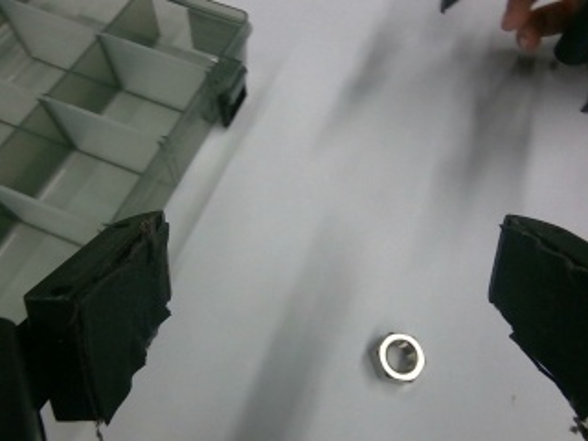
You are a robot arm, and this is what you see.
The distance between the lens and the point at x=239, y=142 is 0.23 metres.
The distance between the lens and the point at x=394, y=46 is 0.28 metres.
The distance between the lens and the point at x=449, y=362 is 0.19 metres.
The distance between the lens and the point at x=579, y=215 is 0.23 metres.
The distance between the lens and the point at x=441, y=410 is 0.18 metres.
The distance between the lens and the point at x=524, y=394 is 0.19 metres.
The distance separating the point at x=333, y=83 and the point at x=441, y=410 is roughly 0.20 metres.
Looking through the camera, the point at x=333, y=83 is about 0.26 metres away.
